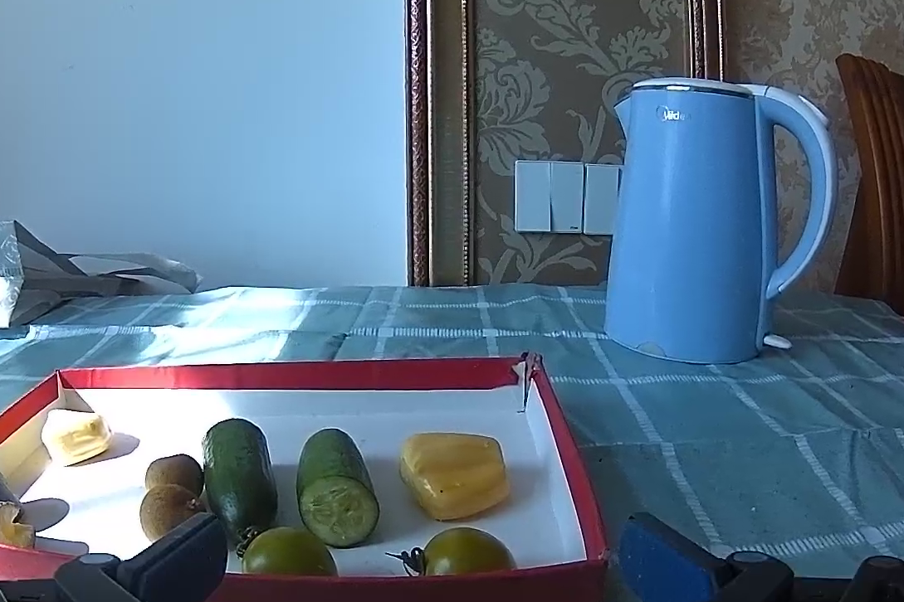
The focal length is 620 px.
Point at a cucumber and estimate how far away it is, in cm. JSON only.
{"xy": [335, 493], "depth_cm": 25.2}
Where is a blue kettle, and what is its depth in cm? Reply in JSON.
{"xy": [695, 276], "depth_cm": 45.7}
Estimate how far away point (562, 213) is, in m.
0.737
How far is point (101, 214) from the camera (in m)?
0.815
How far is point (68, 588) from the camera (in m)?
0.074
